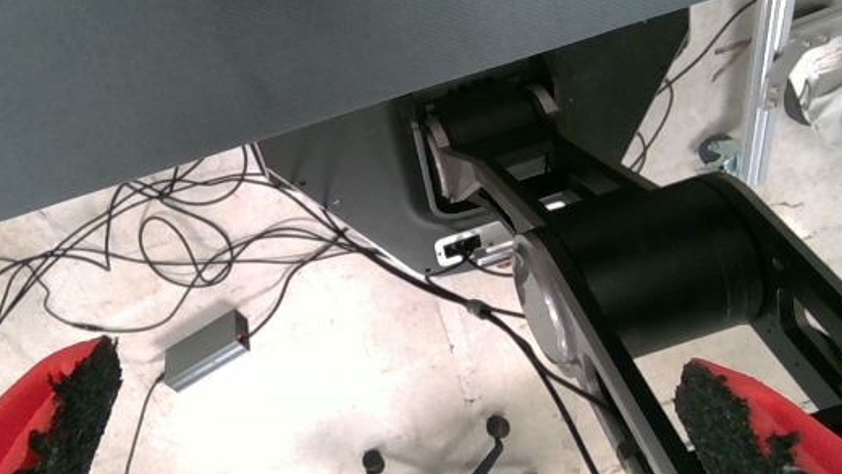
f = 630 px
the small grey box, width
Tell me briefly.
0.09 m wide.
